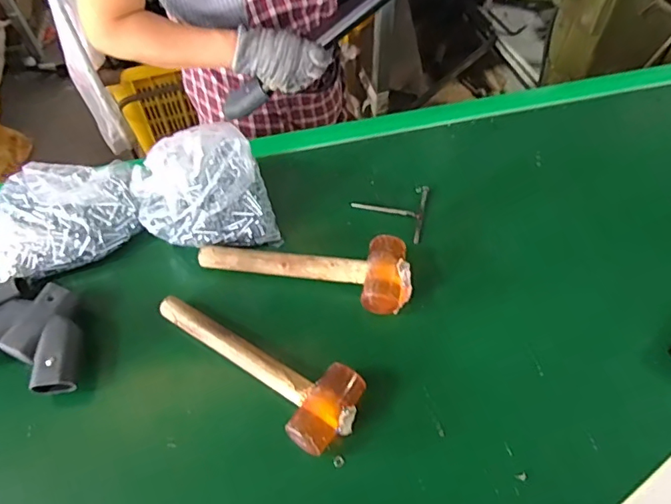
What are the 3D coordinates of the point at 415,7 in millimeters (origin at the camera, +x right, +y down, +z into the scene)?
(353, -1085, 2314)

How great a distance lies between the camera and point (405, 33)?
2.022 metres

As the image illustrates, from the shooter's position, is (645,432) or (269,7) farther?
(269,7)

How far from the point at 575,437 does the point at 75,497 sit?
54.8 centimetres

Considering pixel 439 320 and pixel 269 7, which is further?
pixel 269 7

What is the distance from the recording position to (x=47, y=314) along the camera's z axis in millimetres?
625

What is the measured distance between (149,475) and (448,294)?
0.422 meters

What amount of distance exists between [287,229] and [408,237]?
256 mm

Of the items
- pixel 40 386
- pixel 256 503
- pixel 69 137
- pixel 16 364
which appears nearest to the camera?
pixel 256 503

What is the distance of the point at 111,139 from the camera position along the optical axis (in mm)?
1430

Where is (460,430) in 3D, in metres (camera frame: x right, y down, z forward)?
(0.139, 0.199, 0.565)

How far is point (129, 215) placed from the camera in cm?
72.3

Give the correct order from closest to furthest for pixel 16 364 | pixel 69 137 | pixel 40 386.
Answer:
pixel 40 386 < pixel 16 364 < pixel 69 137

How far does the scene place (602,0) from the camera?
1.092 metres

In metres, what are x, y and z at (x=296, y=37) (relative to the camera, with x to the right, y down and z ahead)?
(-0.057, -0.310, 0.744)

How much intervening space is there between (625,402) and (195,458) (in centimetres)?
48.9

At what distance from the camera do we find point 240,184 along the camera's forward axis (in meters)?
0.698

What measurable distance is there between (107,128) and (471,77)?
1453 mm

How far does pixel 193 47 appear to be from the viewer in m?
0.760

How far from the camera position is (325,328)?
0.663 m

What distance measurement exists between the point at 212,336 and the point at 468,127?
0.529 m

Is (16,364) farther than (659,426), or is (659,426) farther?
(16,364)

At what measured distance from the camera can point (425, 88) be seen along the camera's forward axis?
2062 mm
